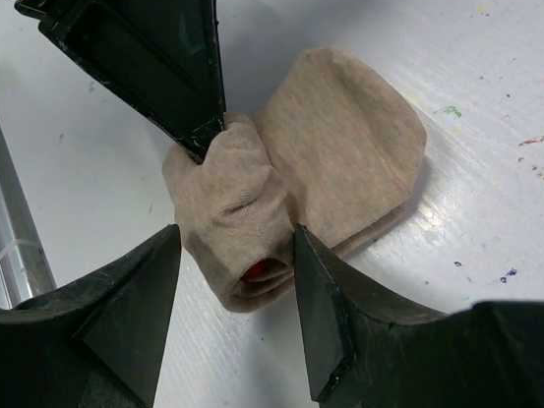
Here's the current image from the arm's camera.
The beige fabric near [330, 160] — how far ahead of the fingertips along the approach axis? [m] 0.037
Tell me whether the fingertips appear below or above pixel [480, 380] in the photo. above
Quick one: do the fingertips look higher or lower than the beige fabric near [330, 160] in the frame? lower
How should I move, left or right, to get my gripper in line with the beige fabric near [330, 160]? right
